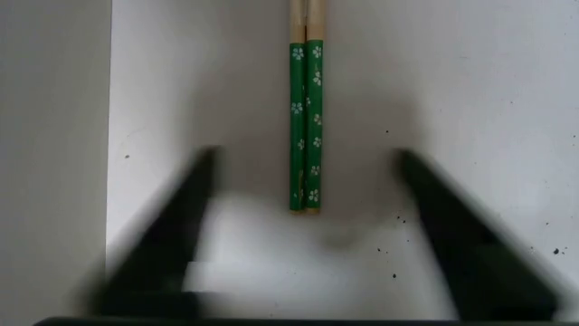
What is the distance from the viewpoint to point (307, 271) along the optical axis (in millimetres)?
143

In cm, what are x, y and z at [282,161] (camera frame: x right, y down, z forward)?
(-0.3, 0.0, 13.4)

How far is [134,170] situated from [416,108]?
0.424ft

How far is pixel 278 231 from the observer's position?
14.0cm

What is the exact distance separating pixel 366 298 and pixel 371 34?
121mm

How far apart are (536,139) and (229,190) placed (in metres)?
0.136

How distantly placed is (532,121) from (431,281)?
0.083 meters

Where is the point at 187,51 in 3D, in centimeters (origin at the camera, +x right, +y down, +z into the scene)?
(-4.3, -4.8, 12.6)

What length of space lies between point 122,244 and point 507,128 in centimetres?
18.4

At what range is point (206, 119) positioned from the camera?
13.2 centimetres

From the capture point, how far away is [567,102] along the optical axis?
122 mm

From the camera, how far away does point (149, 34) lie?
12.5 centimetres

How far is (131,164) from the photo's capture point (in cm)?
13.5

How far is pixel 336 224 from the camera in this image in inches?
5.42

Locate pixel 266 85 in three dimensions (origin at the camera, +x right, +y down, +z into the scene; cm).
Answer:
(-1.0, -3.3, 12.8)

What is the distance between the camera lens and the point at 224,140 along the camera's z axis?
0.438 feet

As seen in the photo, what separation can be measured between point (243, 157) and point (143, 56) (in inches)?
2.39

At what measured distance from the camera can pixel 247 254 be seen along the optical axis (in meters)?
0.143
